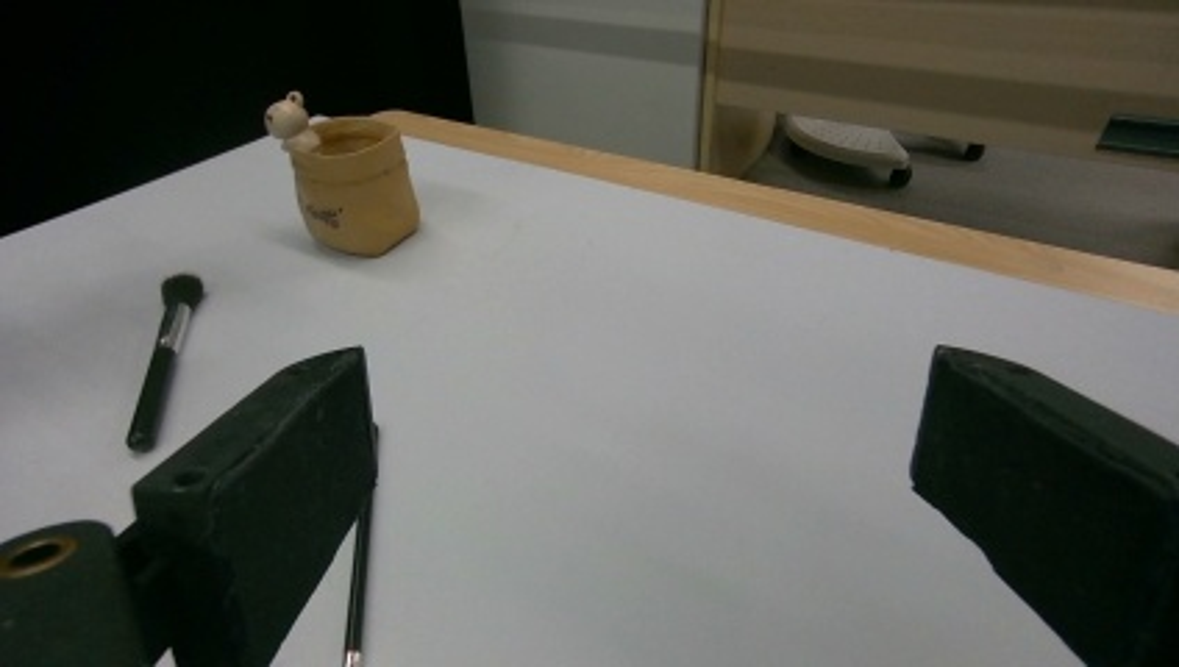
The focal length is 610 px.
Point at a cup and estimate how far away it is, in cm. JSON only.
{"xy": [354, 187], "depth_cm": 39.7}
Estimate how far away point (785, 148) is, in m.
2.036
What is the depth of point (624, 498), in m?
0.262
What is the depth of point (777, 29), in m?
1.335
